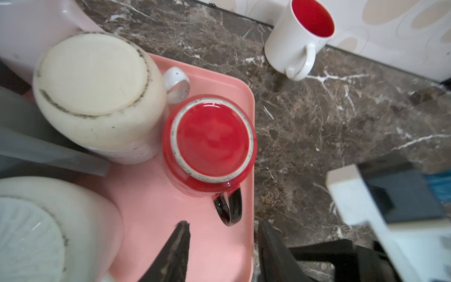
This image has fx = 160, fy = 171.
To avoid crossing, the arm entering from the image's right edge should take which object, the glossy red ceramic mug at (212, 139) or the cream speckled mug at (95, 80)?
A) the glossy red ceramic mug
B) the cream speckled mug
A
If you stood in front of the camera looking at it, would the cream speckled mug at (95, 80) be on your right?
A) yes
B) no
A
